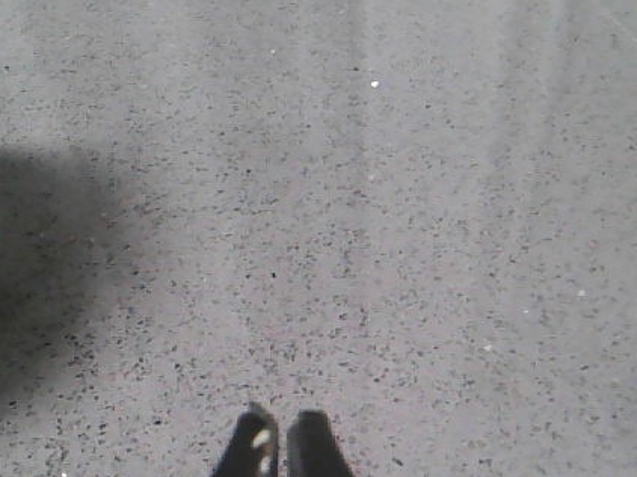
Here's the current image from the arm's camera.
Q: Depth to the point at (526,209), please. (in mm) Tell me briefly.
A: The point at (526,209) appears at a camera distance of 350 millimeters.
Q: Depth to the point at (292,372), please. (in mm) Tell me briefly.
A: The point at (292,372) appears at a camera distance of 287 millimeters.
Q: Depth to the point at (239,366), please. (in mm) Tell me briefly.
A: The point at (239,366) appears at a camera distance of 290 millimeters.
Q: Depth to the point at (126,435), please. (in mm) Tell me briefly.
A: The point at (126,435) appears at a camera distance of 268 millimeters.
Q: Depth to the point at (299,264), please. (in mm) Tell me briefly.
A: The point at (299,264) appears at a camera distance of 331 millimeters.
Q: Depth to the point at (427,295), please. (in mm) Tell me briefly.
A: The point at (427,295) appears at a camera distance of 313 millimeters.
